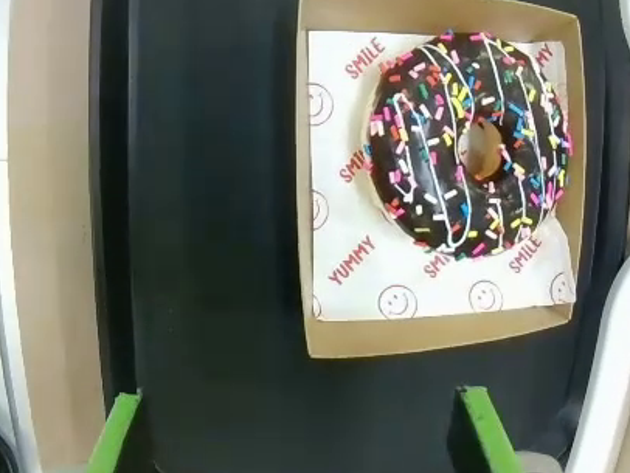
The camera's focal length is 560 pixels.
The depth at the donut at [469, 146] is 0.23 metres.
The distance from the camera to the tray at [202, 158] is 0.23 metres.
The actual distance between the surface at [314, 222] and the tray at [202, 158] is close to 0.06 metres.
Comparing the surface at [488, 428] with the surface at [314, 222], the object at greater depth is the surface at [314, 222].
The image puts the surface at [626, 346] at a depth of 0.30 metres.
